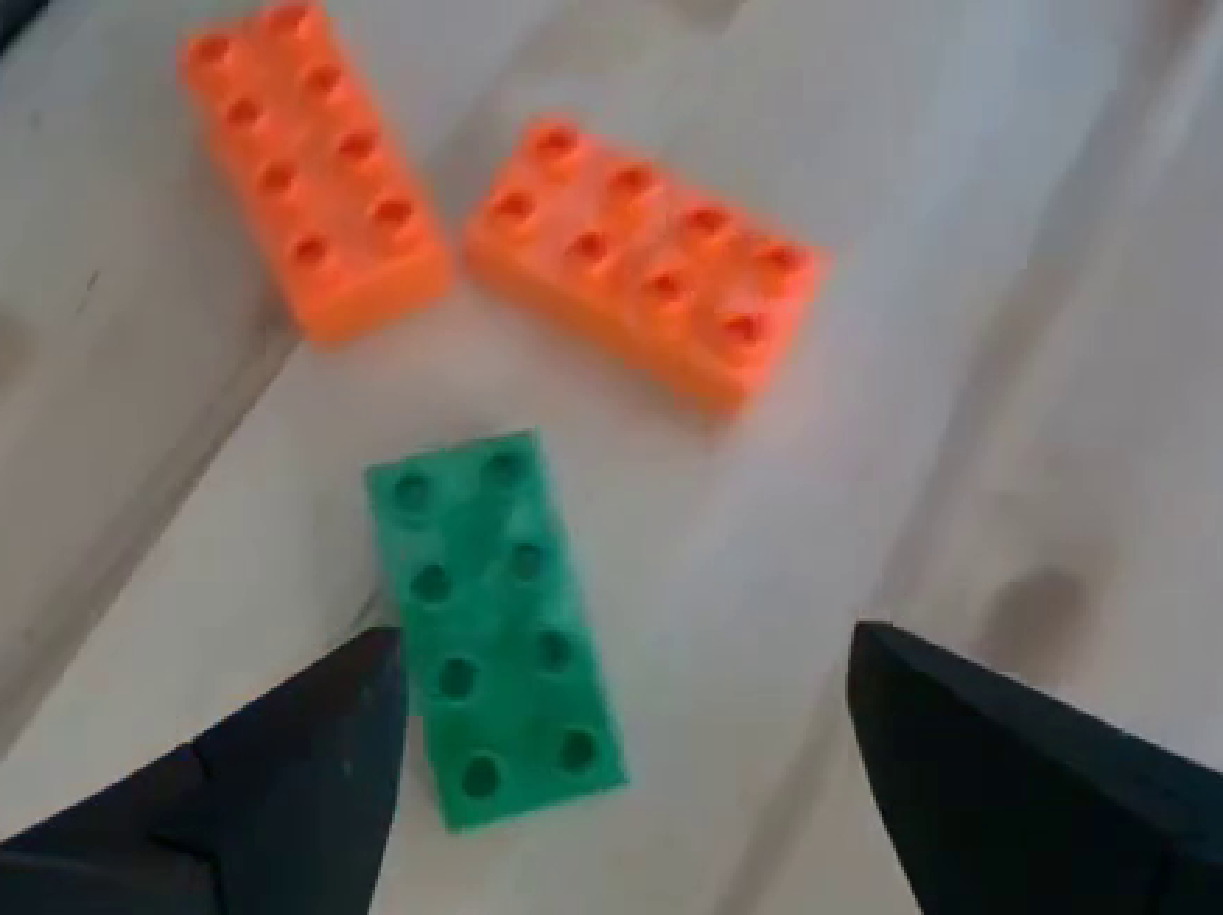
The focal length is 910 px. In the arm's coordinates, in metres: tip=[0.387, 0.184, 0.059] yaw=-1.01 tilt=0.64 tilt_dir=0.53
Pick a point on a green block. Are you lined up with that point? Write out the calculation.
Green block: pixel (493, 630)
Where the gripper would land if lowered vertically: (604, 693)
Offset right in the image ≈ -0.019 m
Offset up in the image ≈ 0.011 m
Image right, in the arm's axes = (cos(yaw), sin(yaw)) = (cos(-1.01), sin(-1.01)) = (0.532, -0.847)
Image up, in the arm's axes = (-sin(yaw), cos(yaw)) = (0.847, 0.532)
Move = offset right * image right + offset up * image up = -0.019 * (0.532, -0.847) + 0.011 * (0.847, 0.532) = (-0.001, 0.022) m
Target = tip + move = (0.387, 0.184) + (-0.001, 0.022) = (0.386, 0.206) m
Distance to move = sqrt((-0.001)^2 + 0.022^2) = 0.022 m
Lined up (within 0.02 m)? 0.022 >= 0.02, so no
